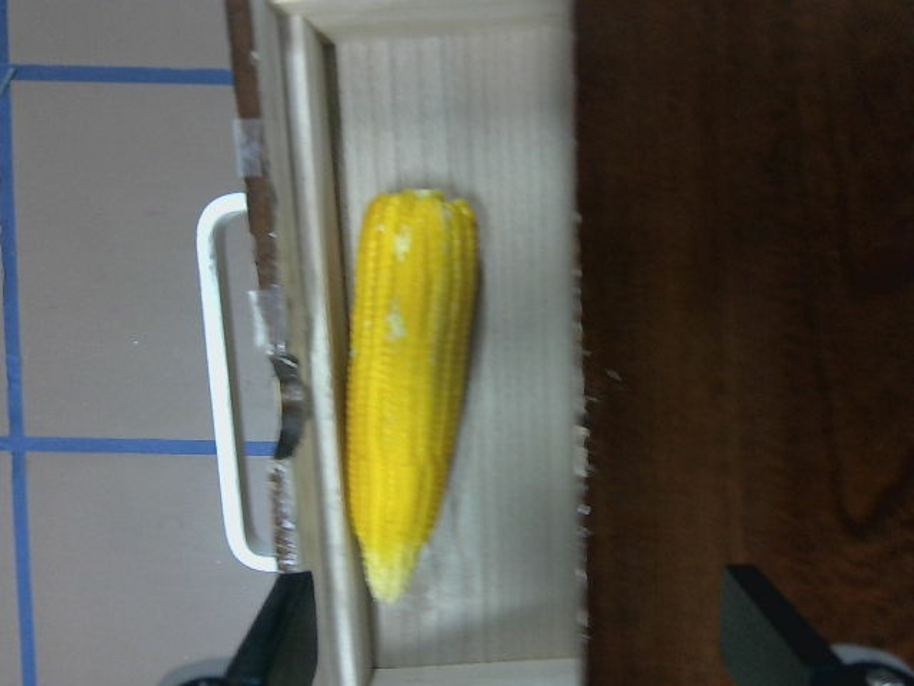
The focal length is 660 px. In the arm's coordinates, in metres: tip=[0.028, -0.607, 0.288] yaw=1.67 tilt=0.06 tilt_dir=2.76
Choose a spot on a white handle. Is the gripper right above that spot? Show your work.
White handle: pixel (249, 549)
Going straight down, the gripper lands at: (479, 444)
Error right in the picture ≈ -0.153 m
Error up in the picture ≈ -0.096 m
Picture right, in the arm's axes = (cos(yaw), sin(yaw)) = (cos(1.67), sin(1.67)) = (-0.099, 0.995)
Picture up, in the arm's axes = (-sin(yaw), cos(yaw)) = (-0.995, -0.099)
Move = error right × picture right + error up × picture up = -0.153 × (-0.099, 0.995) + (-0.096) × (-0.995, -0.099) = (0.111, -0.143) m
Goal = tip + move = (0.028, -0.607) + (0.111, -0.143) = (0.139, -0.750) m
Length of the move = √(0.111² + (-0.143)²) = 0.181 m
Lined up (within 0.02 m)? 0.181 ≥ 0.02, so no
